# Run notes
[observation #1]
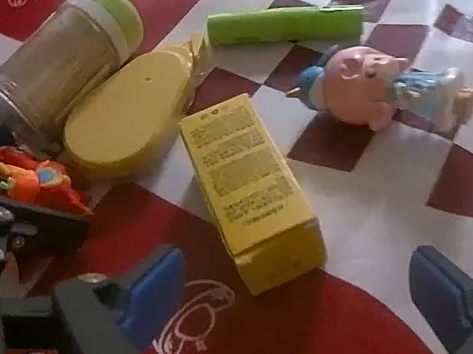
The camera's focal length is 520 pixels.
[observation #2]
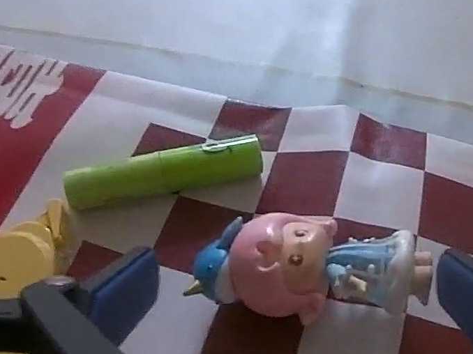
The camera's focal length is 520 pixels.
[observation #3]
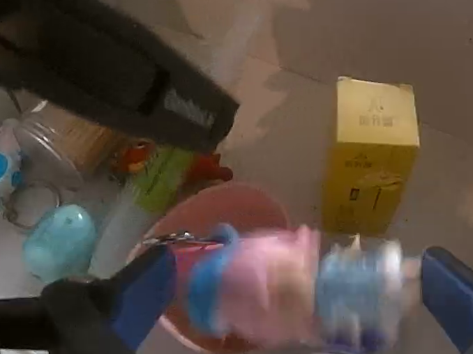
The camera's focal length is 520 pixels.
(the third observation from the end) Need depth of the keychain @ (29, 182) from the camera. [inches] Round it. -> about 7 inches
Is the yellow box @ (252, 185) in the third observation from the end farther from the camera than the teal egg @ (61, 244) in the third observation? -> no
